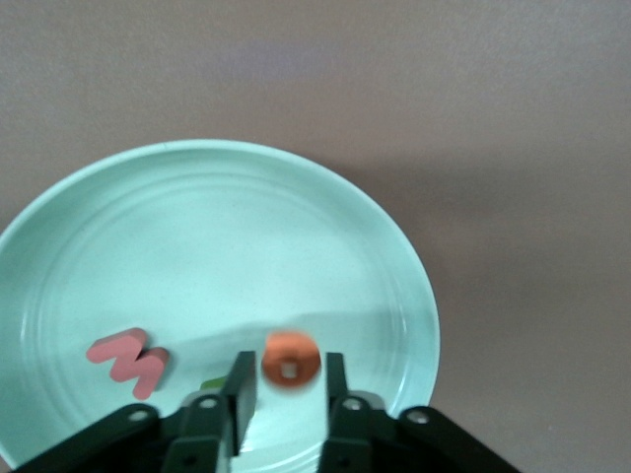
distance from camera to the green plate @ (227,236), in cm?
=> Roughly 17.1 centimetres.
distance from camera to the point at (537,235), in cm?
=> Roughly 19.4 centimetres.
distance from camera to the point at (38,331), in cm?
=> Roughly 16.6 centimetres.
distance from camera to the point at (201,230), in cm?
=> Roughly 16.9 centimetres.
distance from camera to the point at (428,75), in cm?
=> Roughly 16.8 centimetres.
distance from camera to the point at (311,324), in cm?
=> Roughly 18.7 centimetres.
